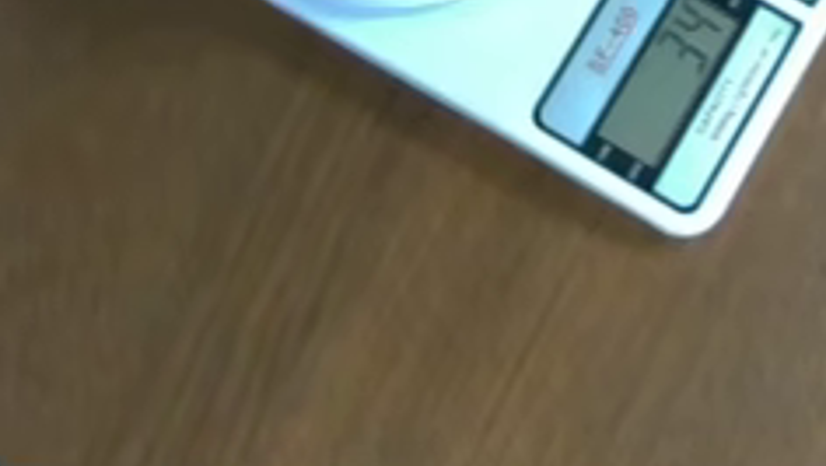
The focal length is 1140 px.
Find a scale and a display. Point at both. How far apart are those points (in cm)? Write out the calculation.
Scale: at (600, 5), depth ≈ 33.9 cm
Display: at (670, 75), depth ≈ 33.7 cm
Difference across the image ≈ 2.9 cm
Depth difference = 33.9 − 33.7 = 0.2 cm
Straight-line distance = √(difference across the image² + depth difference²) = √(2.9² + 0.2²) = 2.9 cm
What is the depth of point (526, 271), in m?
0.346
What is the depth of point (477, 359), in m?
0.342
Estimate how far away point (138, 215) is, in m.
0.357
